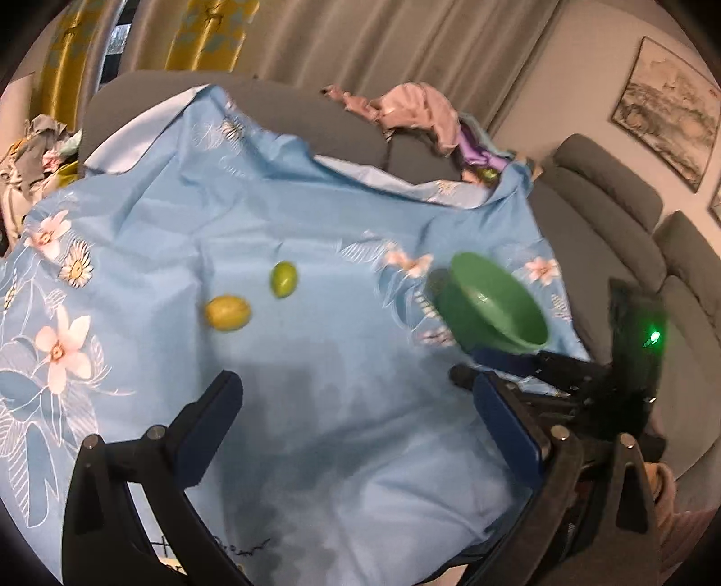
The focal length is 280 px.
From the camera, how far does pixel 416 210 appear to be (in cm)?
70.1

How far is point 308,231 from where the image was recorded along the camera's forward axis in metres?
0.421

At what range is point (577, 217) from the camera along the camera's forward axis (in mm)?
796

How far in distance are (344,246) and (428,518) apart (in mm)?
350

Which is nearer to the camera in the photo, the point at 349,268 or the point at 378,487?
the point at 378,487

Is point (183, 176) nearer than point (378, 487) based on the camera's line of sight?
No

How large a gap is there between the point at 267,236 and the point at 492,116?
153.3 cm

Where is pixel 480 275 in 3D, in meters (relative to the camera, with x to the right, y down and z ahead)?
(0.218, -0.035, 0.475)

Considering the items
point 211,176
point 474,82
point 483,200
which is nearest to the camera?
point 211,176

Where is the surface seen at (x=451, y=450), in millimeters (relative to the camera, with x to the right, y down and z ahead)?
(93, 161, 242)

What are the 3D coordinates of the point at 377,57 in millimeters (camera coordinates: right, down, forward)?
(66, -955, 808)

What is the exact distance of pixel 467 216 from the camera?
2.445 feet

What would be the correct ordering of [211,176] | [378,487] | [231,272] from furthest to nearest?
[211,176] → [231,272] → [378,487]

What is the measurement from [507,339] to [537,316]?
0.160m

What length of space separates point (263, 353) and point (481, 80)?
1.578m

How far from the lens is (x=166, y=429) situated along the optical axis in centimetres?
6.2

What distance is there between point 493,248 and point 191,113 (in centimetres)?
86.0

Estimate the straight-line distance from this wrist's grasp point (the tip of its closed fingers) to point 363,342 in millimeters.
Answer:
187

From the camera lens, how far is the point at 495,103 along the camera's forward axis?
3.719 ft

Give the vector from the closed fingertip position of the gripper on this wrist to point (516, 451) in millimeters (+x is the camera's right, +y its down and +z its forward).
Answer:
(49, 15, -64)

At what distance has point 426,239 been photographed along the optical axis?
0.544 m

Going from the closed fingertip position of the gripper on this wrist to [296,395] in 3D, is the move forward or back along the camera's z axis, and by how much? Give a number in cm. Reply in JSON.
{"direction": "forward", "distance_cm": 10.5}

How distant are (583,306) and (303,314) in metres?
0.855

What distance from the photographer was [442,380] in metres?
0.307

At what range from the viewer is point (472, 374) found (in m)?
0.181

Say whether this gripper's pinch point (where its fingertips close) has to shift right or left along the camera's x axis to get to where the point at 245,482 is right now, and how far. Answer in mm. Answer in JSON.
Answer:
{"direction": "left", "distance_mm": 85}

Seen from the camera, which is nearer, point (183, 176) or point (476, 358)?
point (476, 358)
